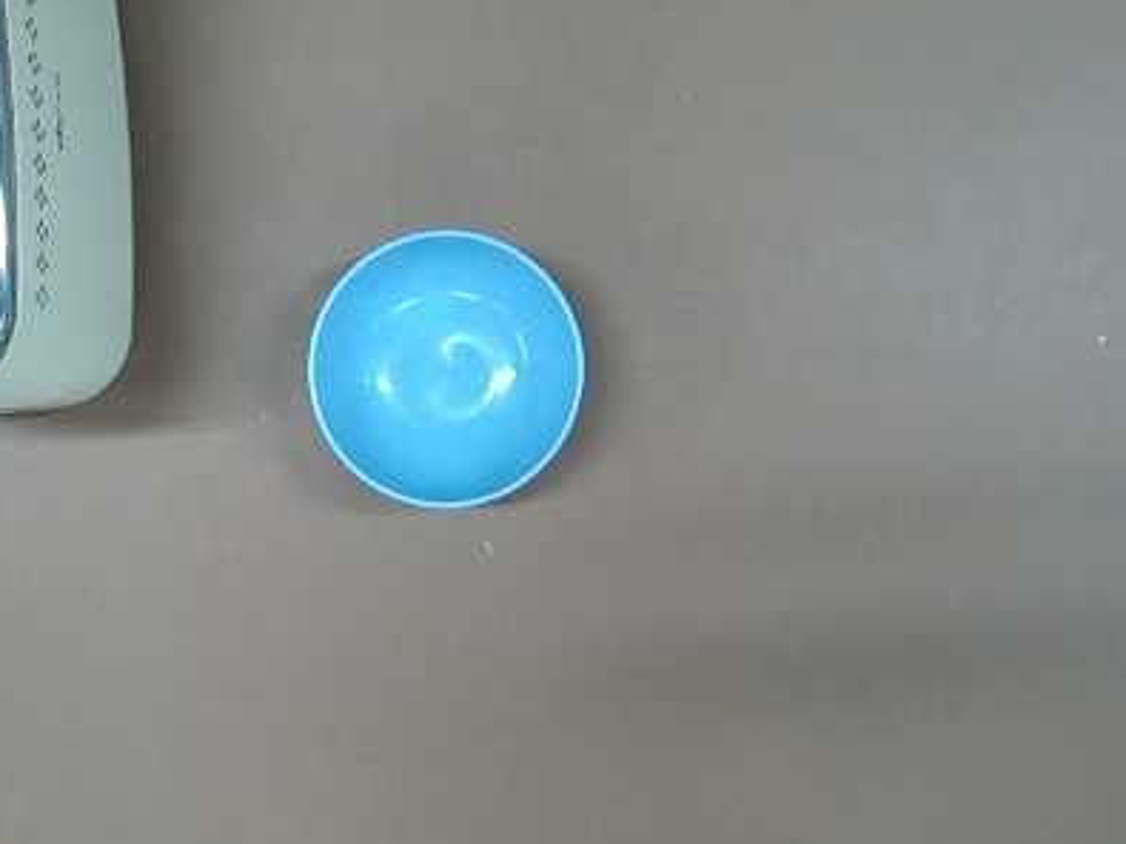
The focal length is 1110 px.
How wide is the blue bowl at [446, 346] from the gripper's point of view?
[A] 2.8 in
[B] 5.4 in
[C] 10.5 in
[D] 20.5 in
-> [B] 5.4 in
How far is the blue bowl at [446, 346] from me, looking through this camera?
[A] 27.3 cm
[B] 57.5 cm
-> [B] 57.5 cm
